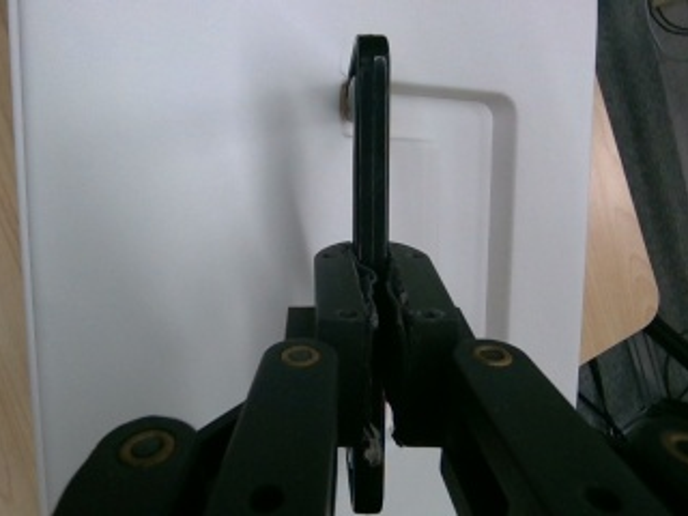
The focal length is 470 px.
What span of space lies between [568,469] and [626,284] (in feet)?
1.28

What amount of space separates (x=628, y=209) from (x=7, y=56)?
44.0 centimetres

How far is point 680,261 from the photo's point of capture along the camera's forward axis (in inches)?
50.54

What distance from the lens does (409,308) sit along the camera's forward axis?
8.1 centimetres

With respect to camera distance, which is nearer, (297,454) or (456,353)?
(297,454)

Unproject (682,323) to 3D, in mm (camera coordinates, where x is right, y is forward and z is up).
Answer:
(922, 1293, -179)

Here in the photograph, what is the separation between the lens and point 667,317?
1.27 m

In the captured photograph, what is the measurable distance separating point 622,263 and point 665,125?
3.712ft

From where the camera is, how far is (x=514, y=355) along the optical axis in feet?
0.24

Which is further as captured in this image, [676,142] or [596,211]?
[676,142]

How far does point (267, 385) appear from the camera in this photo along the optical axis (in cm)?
6.5

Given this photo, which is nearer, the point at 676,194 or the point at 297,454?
the point at 297,454

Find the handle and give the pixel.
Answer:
[368,138]

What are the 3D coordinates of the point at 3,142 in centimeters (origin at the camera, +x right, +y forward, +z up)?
(-17.9, 23.9, 6.1)

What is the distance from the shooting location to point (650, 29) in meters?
1.23

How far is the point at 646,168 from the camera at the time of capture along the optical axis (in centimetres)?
123.2

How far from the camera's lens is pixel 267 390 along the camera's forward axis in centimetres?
6.4

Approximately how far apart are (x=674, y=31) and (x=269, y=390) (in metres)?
1.60

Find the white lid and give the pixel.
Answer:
(188,216)
